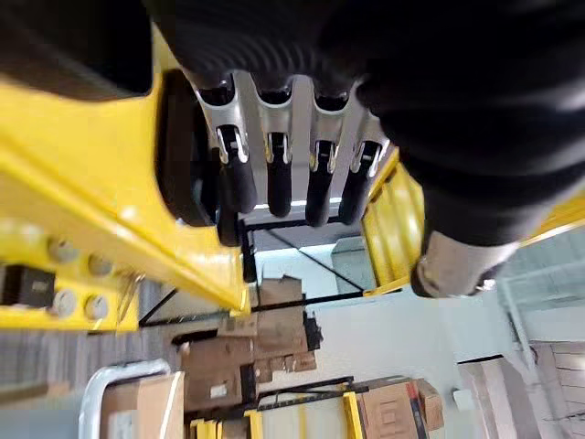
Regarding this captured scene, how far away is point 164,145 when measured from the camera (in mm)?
409

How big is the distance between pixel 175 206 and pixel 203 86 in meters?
0.334

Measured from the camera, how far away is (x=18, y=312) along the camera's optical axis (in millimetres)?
658

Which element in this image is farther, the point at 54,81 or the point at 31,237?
the point at 31,237

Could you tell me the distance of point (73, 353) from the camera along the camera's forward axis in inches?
44.63

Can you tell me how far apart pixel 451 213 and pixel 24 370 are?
4.227ft

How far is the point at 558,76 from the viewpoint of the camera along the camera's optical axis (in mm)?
47

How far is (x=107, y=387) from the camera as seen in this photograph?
1.786ft

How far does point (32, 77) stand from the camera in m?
0.157

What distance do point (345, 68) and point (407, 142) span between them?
23mm

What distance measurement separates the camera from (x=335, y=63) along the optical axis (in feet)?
0.220

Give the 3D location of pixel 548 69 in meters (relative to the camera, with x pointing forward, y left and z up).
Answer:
(0.046, -0.041, 0.027)

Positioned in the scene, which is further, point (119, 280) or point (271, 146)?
point (119, 280)

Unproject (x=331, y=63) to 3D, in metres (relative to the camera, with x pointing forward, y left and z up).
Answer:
(0.068, -0.007, 0.041)

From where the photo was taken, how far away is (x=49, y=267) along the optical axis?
2.618 feet

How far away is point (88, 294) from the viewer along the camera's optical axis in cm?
95.4

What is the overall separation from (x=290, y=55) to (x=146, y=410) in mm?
701

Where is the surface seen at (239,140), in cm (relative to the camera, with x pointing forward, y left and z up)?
(12.2, 2.6, 4.1)

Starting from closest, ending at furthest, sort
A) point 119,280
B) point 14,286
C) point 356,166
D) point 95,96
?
1. point 356,166
2. point 95,96
3. point 14,286
4. point 119,280

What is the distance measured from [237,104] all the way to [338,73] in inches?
2.06

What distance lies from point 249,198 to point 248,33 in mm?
95

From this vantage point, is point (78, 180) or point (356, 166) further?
point (78, 180)

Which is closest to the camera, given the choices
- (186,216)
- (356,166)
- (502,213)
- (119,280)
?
(502,213)
